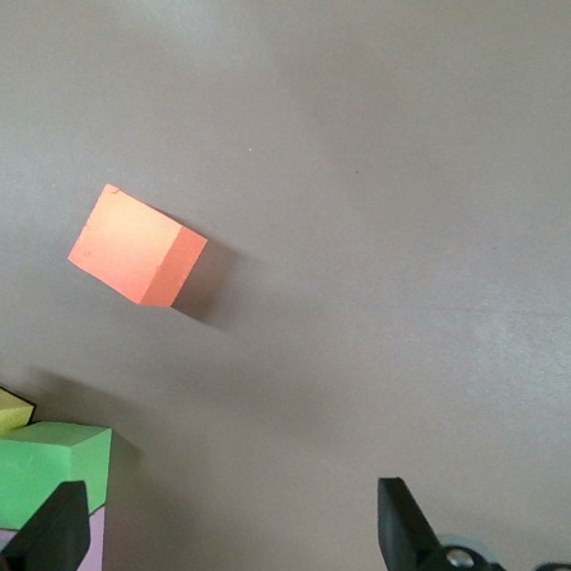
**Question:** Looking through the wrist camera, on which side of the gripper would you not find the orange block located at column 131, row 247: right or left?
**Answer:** Right

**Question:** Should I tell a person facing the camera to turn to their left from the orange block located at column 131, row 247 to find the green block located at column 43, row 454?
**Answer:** No

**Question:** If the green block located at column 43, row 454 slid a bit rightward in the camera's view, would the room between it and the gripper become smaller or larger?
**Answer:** Smaller

